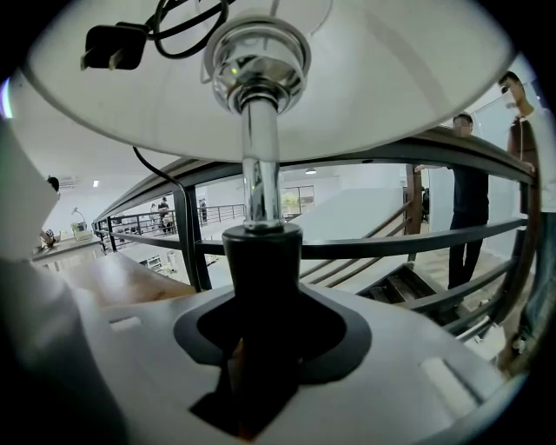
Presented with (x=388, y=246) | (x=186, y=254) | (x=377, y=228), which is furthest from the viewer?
(x=377, y=228)

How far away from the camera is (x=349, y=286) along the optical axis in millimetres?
1635

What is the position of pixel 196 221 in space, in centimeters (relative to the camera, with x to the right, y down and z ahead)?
(-23.2, 0.1, 34.0)

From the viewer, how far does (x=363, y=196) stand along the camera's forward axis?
1494 millimetres

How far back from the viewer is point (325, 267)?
5.629 ft

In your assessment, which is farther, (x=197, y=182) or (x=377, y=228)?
(x=377, y=228)

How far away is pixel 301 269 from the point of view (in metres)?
1.809

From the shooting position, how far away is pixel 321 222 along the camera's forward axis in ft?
5.454

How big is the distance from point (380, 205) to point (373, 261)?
752mm

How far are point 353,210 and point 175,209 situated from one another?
175.4 cm

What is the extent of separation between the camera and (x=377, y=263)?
4.962ft

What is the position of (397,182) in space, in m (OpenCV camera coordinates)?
(2.344, -0.749, 2.010)

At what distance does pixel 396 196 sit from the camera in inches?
53.85

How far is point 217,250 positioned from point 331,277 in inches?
71.93

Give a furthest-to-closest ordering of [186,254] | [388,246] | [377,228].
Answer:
[377,228] > [186,254] > [388,246]

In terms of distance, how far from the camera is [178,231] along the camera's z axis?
324 mm

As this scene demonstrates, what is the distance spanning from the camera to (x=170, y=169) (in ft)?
0.905

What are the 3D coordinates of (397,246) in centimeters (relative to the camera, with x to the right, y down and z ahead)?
(22.2, 4.7, 19.3)

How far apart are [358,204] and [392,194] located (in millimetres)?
507

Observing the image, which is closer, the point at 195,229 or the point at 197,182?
the point at 197,182

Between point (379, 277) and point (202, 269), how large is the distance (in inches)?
82.47

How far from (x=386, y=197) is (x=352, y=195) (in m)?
0.472

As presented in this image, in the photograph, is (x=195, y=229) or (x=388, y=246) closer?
(x=388, y=246)
